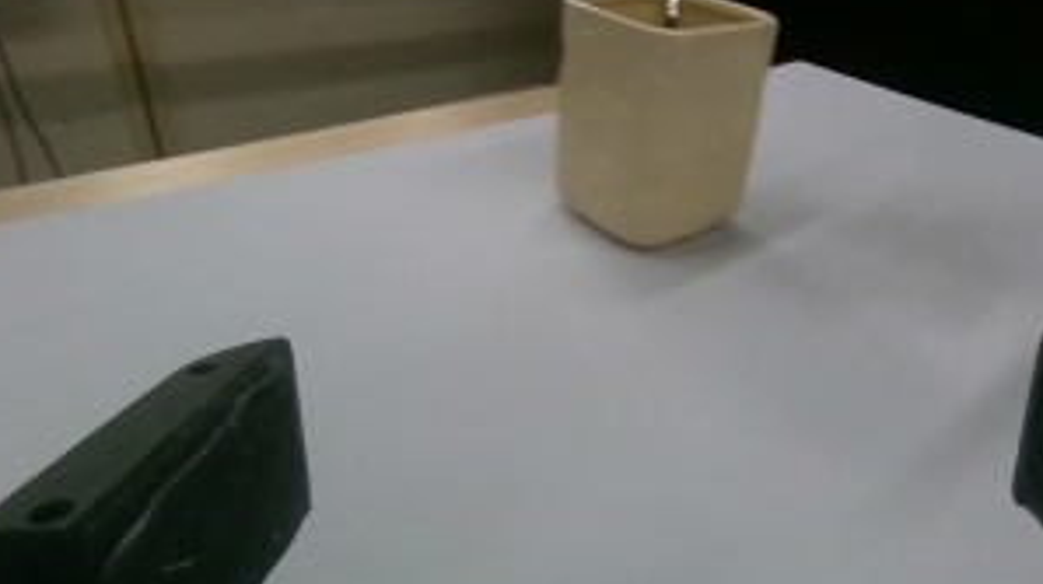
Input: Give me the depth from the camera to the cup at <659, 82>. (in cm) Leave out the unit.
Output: 32.9
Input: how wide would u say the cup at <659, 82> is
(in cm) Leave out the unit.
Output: 9.6
